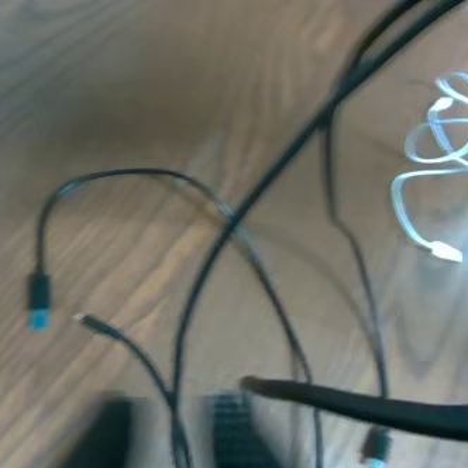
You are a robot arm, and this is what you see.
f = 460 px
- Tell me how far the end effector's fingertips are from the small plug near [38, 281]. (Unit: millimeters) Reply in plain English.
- 266 mm from the fingertips.
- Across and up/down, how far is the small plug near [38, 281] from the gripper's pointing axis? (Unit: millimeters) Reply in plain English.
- Move 100 mm left and 96 mm down.
